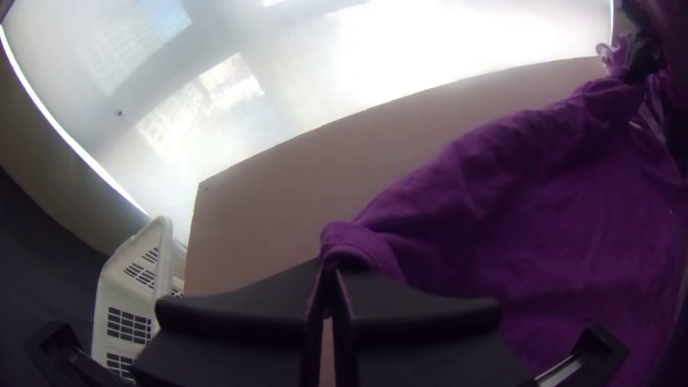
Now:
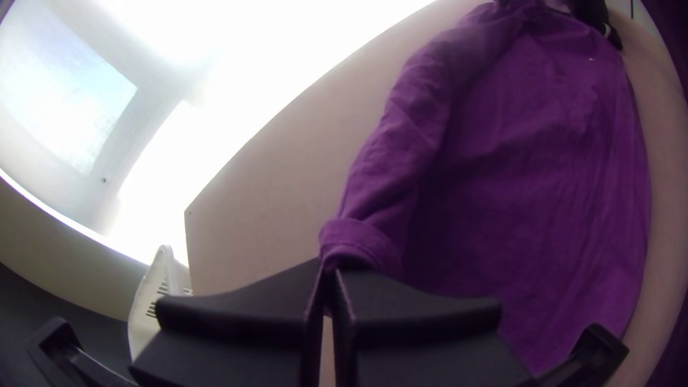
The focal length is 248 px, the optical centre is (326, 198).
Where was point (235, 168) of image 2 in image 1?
[277, 160]
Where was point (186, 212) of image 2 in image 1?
[201, 186]
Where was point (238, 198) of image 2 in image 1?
[272, 204]
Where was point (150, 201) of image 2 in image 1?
[164, 150]
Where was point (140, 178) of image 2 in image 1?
[161, 123]
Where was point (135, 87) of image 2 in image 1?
[188, 21]
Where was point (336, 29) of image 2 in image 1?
[438, 42]
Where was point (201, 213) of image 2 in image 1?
[217, 194]
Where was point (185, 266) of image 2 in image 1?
[182, 250]
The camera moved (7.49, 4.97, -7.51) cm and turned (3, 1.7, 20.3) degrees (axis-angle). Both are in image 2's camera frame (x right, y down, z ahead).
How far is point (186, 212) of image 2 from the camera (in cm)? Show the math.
In image 1: (201, 186)
Lens distortion: too large to triangulate
Depth by eye ≈ 47.2 cm
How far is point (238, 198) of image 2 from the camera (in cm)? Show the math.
In image 1: (272, 204)
Lens distortion: small
With the camera's turn undone = (272, 204) rotated by (-3, -1.7, -20.3) degrees = (272, 237)
Parallax in y = 237 - 198 = 39 px
Pixels from centre = 237 - 198 = 39 px
Depth = (focal length · move down - pixels from centre · move ahead) / parallax = (248 · 4.97 - 39 · (-7.51)) / 39 = (1232.56 - (-292.89)) / 39 = 1525.45 / 39 = 39.1 cm
